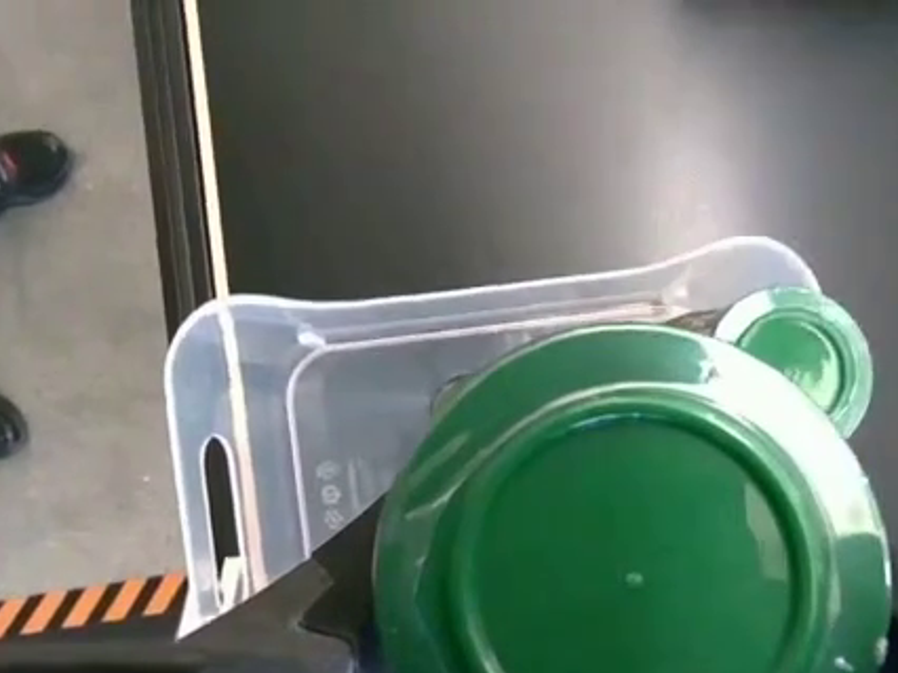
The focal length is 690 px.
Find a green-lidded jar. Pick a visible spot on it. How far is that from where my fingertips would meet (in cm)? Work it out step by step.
Where the fingertips would meet: pixel (587, 501), depth: about 10.9 cm
Green-lidded jar: pixel (633, 558), depth: about 6.3 cm
Forward = object depth - fingertip depth = 6.3 - 10.9 = -4.6 cm
Right of the fingertips: about 0.0 cm
Down from the fingertips: about -0.3 cm
Distance = sqrt(forward^2 + right^2 + down^2) = sqrt((-4.6)^2 + 0.0^2 + (-0.3)^2) = 4.6 cm
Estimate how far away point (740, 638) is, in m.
0.06
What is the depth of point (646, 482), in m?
0.06
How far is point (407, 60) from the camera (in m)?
0.29
